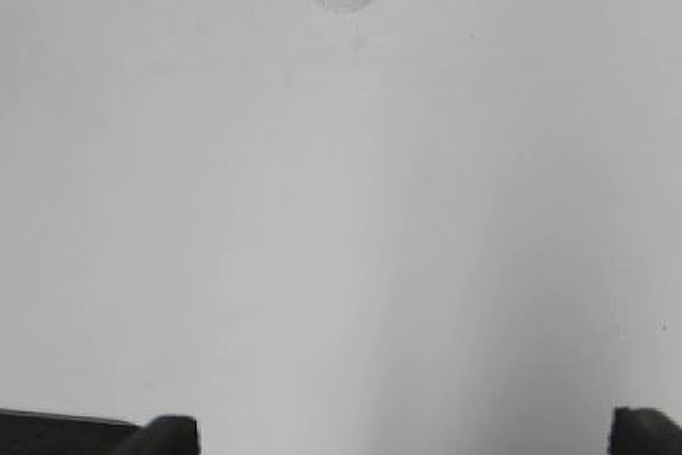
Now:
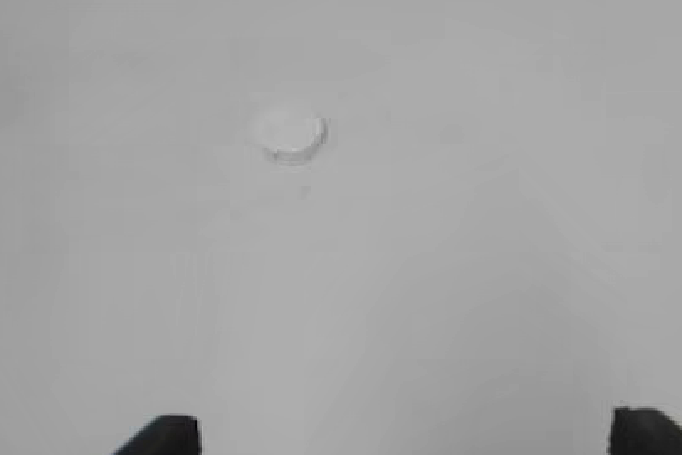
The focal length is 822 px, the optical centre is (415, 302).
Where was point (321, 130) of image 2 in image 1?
out of view
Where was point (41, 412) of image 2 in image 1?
[69, 284]
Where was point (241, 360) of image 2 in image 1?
[276, 246]
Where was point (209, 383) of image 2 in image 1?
[242, 270]
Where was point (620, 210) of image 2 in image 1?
out of view
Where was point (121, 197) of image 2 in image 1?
[151, 37]
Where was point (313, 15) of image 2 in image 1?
out of view
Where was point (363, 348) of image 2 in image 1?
[406, 246]
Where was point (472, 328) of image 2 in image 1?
[525, 234]
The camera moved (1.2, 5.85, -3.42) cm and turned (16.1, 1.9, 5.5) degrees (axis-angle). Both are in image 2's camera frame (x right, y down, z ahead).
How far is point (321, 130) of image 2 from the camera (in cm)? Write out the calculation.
In image 1: out of view, so can't triangulate
Depth ≈ 48.1 cm
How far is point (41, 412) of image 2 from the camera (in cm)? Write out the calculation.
In image 1: (69, 284)
Lens distortion: small
Corrected for the turn = (69, 284) rotated by (-16.1, -1.9, -5.5) degrees = (33, 558)
Disparity in y = 558 − 412 = 146 px
Pixels from centre = 558 − 302 = 256 px
Depth = (focal length × move down − pixels from centre × move ahead) / disparity = (822 × 5.85 − 256 × (-3.42)) / 146 = (4808.7 − (-875.52)) / 146 = 5684.22 / 146 = 38.9 cm
